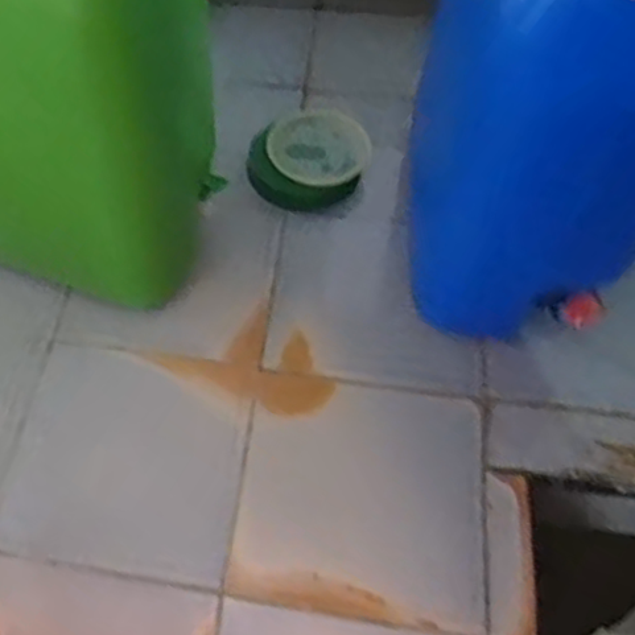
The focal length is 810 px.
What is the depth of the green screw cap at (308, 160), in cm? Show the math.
Edge pixels: (246, 158), (370, 158)
Real span ~ 14.0 cm
Span in pixels = 370 - 246 = 124 px
Distance = focal length * real span / span in pixels = 810 * 14.0 / 124 = 91.5 cm
